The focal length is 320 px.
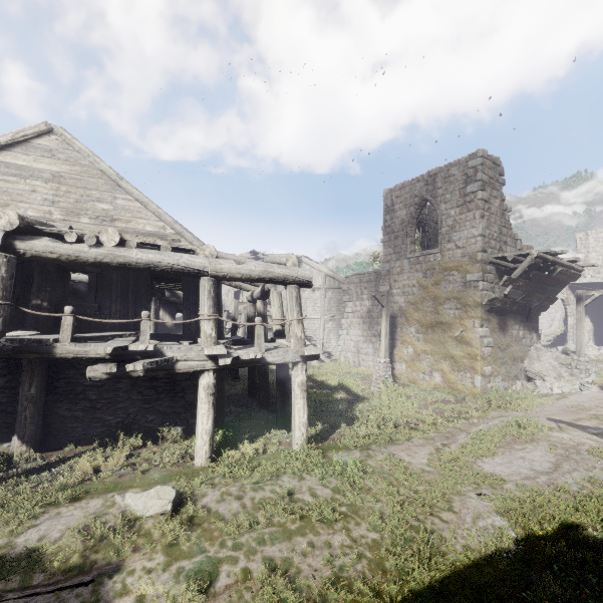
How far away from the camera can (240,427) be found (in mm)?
10581

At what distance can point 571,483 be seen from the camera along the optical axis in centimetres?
660

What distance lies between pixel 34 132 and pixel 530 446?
16.2 metres

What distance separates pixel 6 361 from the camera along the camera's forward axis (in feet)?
26.6

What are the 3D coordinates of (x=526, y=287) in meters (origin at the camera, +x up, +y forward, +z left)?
(0.63, 14.53, -10.20)

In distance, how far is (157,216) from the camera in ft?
33.4

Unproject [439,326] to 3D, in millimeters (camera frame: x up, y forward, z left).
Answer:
(-1254, 15851, -6854)

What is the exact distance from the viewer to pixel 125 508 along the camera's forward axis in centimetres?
540

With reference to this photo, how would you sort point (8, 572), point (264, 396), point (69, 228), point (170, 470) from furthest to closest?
1. point (264, 396)
2. point (69, 228)
3. point (170, 470)
4. point (8, 572)

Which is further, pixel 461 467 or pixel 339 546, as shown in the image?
pixel 461 467

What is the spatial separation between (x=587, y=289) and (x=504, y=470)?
101 ft

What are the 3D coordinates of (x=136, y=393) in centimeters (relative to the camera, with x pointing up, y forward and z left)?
(-265, 920, 471)

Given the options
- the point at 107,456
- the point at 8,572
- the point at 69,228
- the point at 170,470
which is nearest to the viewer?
the point at 8,572

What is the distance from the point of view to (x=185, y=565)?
166 inches

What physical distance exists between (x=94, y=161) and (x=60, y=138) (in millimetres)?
1037

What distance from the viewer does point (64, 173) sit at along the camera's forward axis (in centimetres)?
943

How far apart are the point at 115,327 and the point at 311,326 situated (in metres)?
22.3

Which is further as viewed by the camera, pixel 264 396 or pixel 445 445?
pixel 264 396

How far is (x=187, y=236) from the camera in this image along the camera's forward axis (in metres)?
10.4

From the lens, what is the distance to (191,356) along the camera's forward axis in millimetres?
7650

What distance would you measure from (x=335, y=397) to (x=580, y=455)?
367 inches

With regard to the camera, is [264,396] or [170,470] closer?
[170,470]

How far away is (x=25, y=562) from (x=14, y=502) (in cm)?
186
